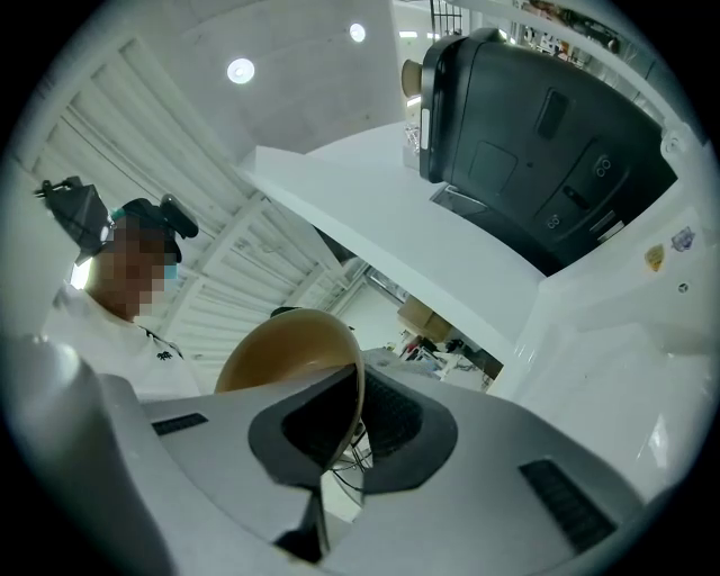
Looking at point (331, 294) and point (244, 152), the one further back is point (331, 294).
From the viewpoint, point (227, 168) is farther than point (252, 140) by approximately 17 cm.
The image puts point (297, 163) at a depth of 74 cm.
